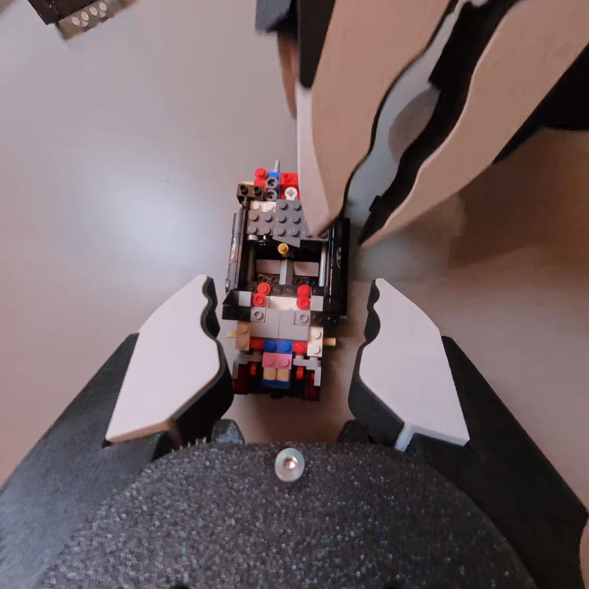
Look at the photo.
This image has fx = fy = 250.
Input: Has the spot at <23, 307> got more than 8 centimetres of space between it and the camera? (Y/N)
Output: Y
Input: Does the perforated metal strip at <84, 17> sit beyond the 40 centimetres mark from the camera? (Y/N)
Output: N
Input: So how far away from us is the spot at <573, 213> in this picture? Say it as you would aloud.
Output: Sixteen centimetres
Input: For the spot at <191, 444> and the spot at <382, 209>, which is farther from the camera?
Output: The spot at <382, 209>
